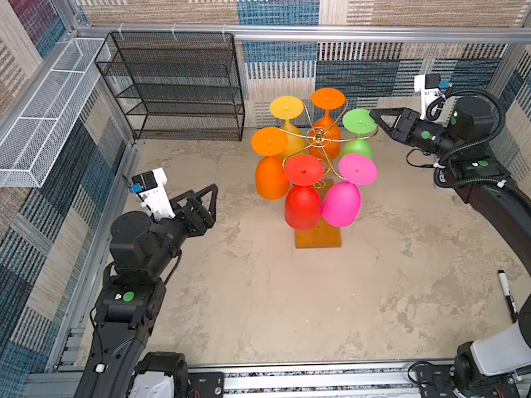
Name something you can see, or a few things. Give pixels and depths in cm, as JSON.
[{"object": "pink plastic wine glass", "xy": [341, 209], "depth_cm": 78.4}, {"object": "red plastic wine glass", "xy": [303, 206], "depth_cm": 75.8}, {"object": "yellow plastic wine glass", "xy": [287, 108], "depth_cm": 80.6}, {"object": "black mesh shelf unit", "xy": [167, 86], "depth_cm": 112.6}, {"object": "gold wire glass rack", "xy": [319, 236], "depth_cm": 96.1}]
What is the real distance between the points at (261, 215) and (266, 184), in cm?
25.5
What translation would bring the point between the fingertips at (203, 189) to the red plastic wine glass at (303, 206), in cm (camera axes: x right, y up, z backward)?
20.1, -3.9, -3.2
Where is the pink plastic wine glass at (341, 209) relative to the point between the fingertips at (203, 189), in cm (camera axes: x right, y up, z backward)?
28.5, -4.7, -5.8
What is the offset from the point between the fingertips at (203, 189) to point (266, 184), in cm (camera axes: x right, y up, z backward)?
12.2, 0.5, -7.8
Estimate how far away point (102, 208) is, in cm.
109.5
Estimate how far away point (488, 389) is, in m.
0.696
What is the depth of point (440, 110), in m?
0.704
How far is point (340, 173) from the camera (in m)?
0.696
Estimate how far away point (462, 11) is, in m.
0.960
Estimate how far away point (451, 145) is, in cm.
66.6
